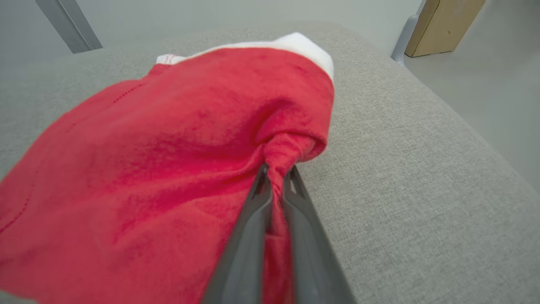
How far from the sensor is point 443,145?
18.0cm

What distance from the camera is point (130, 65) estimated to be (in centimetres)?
23.8

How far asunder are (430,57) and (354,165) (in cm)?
122.7

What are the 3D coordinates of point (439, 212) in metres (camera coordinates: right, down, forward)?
(0.121, 0.043, 0.143)

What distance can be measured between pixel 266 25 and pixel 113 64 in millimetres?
221

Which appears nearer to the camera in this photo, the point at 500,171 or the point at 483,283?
the point at 483,283

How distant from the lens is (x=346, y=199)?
0.477 feet

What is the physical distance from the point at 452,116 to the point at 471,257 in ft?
0.469

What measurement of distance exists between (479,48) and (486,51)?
0.128 ft

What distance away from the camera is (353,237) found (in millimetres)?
131

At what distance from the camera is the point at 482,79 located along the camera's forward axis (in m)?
0.898

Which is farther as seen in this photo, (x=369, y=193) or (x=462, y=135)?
(x=462, y=135)

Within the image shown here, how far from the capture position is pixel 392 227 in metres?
0.136

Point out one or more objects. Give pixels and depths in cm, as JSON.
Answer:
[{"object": "brown cardboard box", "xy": [442, 25], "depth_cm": 85.1}]

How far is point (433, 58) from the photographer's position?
1.002 metres

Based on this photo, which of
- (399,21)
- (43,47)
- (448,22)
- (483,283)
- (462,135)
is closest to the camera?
(483,283)

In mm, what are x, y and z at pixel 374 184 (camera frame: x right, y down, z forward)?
(78, 25, 153)

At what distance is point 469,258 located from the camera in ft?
0.414
